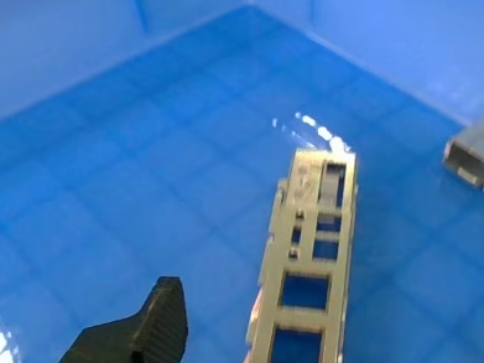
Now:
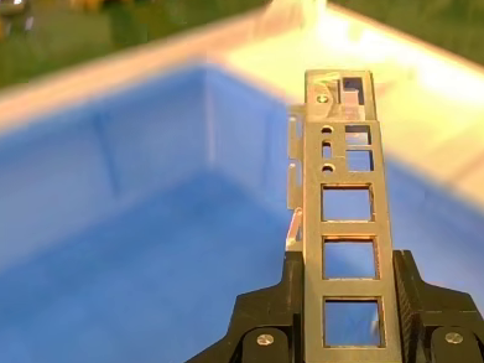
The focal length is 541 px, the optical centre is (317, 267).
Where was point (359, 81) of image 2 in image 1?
moved
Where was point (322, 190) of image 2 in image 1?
moved
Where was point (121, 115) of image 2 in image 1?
out of view
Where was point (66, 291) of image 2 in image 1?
[96, 133]
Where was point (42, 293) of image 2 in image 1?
[71, 135]
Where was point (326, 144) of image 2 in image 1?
moved
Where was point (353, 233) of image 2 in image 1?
moved
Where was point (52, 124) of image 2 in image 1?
out of view
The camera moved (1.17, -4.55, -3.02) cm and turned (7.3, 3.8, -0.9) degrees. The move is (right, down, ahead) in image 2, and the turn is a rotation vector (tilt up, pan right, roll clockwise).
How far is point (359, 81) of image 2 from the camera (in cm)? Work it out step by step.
Match in image 1: it moved, so can't triangulate
Depth: about 20.5 cm
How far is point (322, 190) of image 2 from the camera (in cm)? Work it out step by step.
Match in image 1: it moved, so can't triangulate
Depth: about 17.5 cm
